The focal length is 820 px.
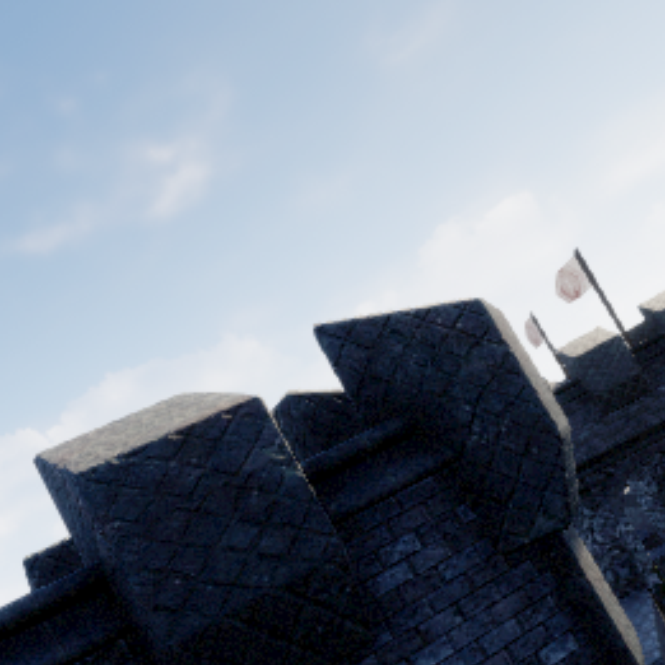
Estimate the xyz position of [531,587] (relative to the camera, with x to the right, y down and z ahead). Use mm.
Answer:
(1483, 1946, 6123)

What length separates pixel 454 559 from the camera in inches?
236

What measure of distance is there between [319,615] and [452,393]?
6.87 ft

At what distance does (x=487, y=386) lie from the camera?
6.26 m

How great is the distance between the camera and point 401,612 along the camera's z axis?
5653mm

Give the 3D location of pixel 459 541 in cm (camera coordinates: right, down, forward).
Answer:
(94, 159, 607)

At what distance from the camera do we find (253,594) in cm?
479

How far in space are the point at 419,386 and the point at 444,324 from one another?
49 centimetres

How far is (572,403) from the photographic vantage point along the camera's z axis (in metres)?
23.9

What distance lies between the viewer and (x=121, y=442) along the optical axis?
524 cm

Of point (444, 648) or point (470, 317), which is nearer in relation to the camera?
point (444, 648)

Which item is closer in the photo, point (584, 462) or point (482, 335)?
point (482, 335)

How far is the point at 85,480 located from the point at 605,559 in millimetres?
21603

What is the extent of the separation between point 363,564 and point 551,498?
1.47 metres

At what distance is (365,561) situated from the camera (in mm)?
5718

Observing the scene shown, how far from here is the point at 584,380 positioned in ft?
77.8

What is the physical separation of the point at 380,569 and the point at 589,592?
165cm

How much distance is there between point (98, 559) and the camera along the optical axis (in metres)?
5.04

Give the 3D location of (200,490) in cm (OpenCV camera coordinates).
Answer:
(-83, 100, 496)

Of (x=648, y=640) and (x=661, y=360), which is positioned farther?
(x=661, y=360)

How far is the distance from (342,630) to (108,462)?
73.3 inches

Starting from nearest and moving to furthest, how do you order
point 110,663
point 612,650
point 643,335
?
point 110,663 → point 612,650 → point 643,335

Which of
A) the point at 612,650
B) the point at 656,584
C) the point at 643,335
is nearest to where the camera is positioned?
the point at 612,650
